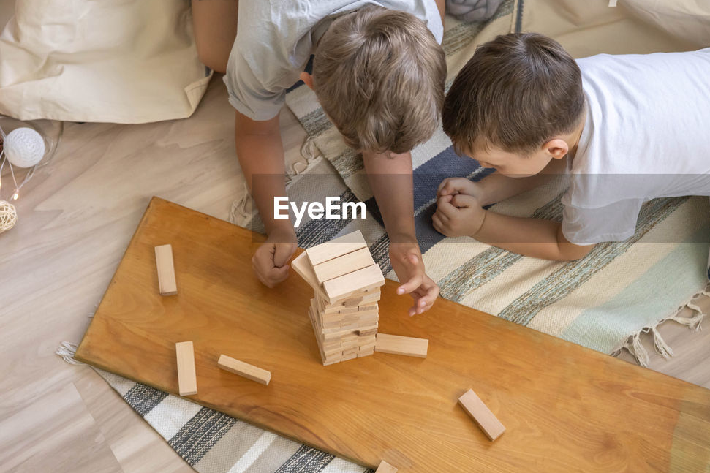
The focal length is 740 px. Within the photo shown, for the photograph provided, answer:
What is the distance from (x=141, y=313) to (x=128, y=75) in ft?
1.34

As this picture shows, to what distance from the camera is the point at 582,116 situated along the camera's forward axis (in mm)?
902

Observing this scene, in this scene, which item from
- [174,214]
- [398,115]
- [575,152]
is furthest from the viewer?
[174,214]

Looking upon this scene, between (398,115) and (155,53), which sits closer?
(398,115)

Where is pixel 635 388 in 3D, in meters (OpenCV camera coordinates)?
(0.39, 0.21, 1.03)

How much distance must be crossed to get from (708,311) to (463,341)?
1.31 ft

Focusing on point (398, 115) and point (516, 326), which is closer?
point (398, 115)

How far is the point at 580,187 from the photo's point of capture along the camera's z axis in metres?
0.96

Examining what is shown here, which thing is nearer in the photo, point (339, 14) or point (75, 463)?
point (339, 14)

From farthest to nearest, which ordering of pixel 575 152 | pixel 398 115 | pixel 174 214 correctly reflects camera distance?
pixel 174 214, pixel 575 152, pixel 398 115

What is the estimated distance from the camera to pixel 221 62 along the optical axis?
1.23 meters

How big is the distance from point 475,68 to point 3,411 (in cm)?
80

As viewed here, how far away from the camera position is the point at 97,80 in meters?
1.22

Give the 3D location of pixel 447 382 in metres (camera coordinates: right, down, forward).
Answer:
(0.13, 0.20, 1.03)

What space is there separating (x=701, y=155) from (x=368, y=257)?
1.55ft

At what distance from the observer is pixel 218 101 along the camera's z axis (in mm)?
1276

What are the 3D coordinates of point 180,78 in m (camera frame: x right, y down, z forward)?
(-0.29, -0.27, 1.25)

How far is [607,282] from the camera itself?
1134 mm

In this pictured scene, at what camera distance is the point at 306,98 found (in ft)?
4.12

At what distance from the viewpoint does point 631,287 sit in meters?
1.13

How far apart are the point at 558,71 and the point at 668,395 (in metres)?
0.49

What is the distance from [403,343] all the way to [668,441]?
382mm

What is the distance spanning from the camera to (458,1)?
1263mm
